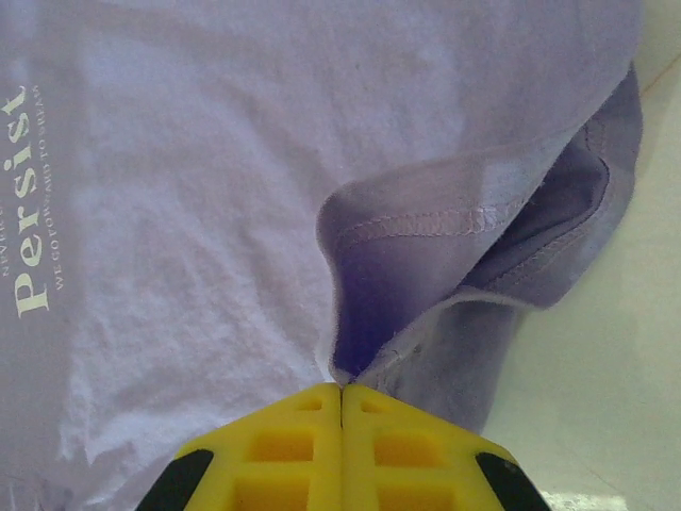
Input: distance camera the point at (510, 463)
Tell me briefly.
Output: Looks like 61 millimeters.
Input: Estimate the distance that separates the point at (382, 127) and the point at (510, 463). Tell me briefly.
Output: 165 millimeters or so.
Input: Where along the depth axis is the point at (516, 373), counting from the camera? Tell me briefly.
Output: It's roughly 169 millimeters from the lens.
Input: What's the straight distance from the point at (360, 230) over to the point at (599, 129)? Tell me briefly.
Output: It comes to 95 millimeters.
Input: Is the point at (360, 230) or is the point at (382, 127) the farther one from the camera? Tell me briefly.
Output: It's the point at (382, 127).
